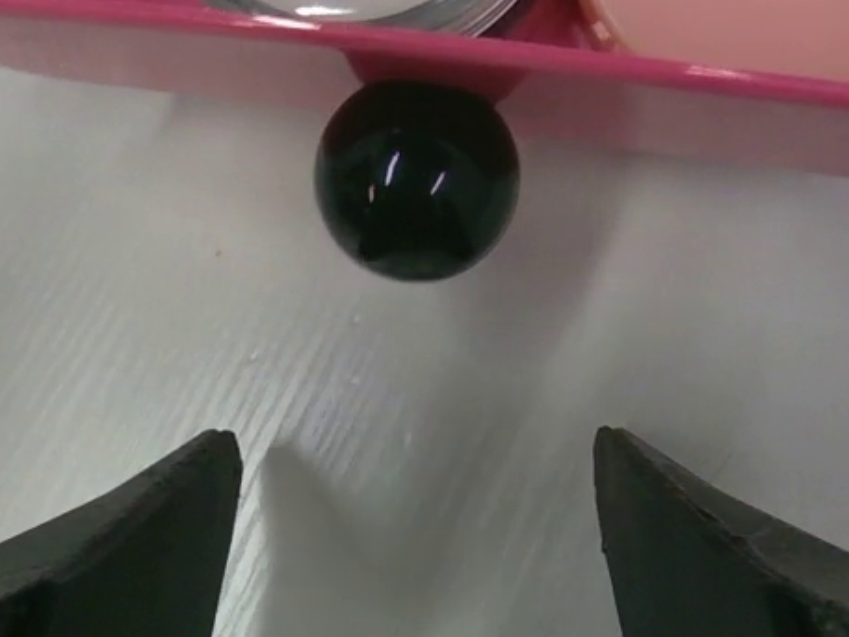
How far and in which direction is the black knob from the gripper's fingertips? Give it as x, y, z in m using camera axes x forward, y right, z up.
(-0.040, 0.001, 0.042)
